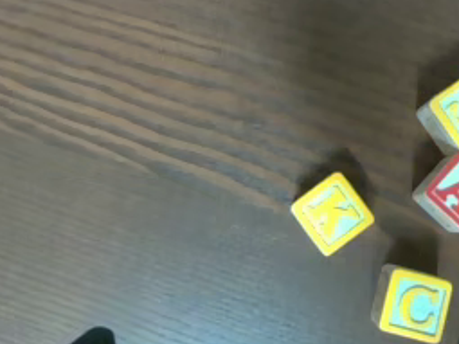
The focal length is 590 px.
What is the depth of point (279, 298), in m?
0.306
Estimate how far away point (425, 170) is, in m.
0.313
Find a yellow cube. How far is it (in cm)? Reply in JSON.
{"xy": [332, 211], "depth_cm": 28.1}
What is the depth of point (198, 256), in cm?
30.9
